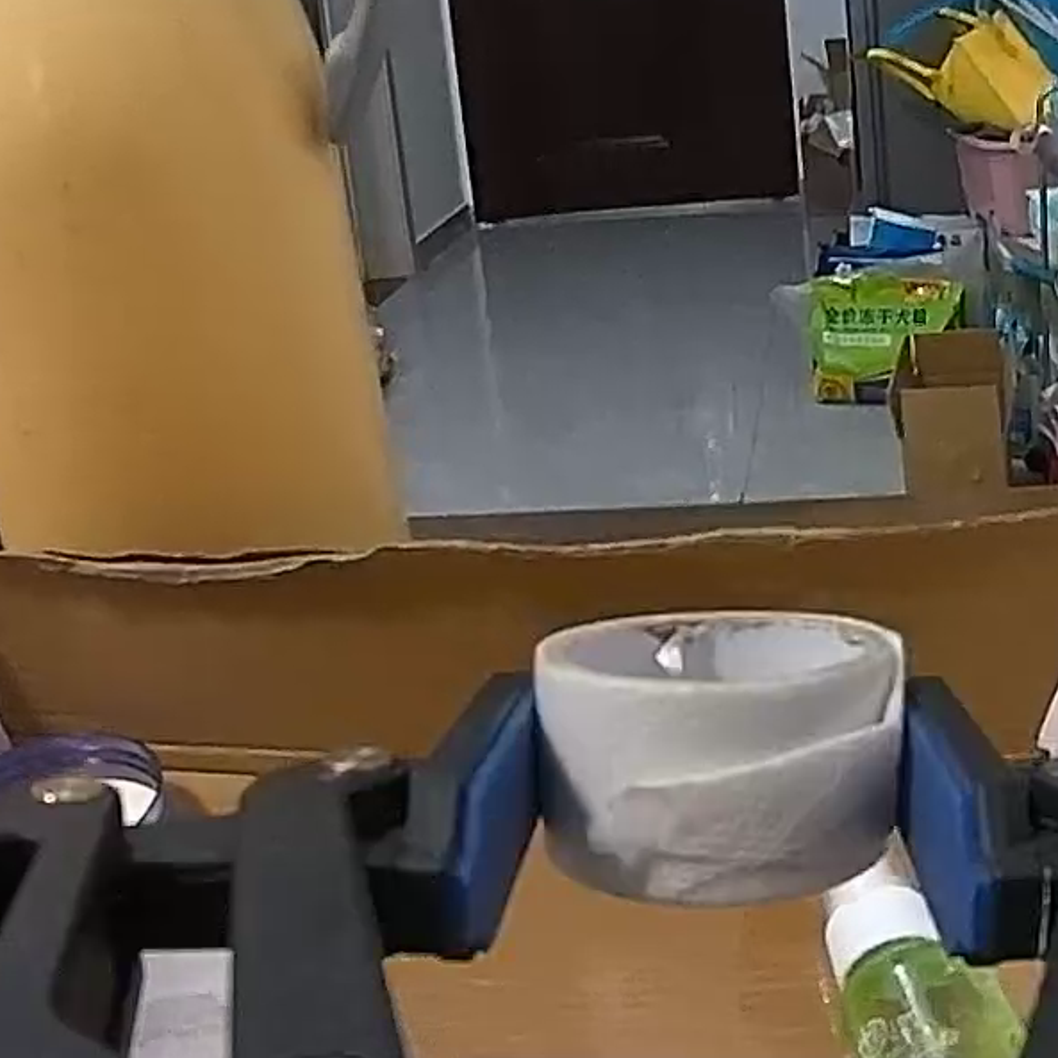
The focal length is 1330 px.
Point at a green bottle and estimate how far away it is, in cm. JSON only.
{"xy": [909, 1003], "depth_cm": 21.0}
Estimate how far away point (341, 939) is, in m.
0.07
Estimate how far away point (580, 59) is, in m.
4.51
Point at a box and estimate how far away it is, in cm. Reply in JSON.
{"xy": [948, 389], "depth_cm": 203.0}
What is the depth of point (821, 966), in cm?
26.0
